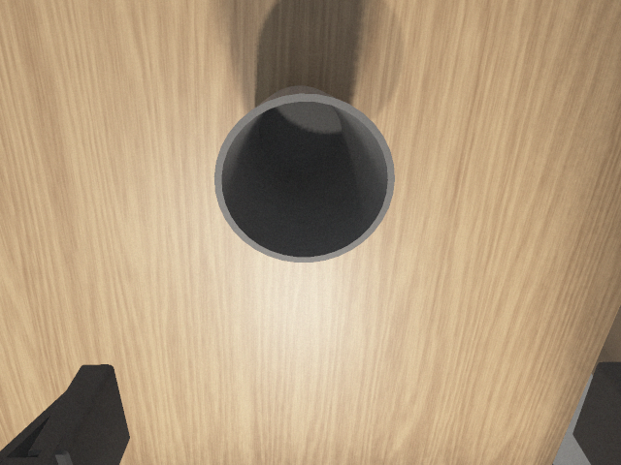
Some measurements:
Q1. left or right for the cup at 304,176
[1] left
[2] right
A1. 1

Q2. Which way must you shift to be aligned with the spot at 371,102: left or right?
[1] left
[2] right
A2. 2

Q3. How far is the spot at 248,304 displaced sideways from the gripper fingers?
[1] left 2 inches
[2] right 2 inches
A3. 1

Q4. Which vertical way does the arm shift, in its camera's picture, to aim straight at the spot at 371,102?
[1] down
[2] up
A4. 2

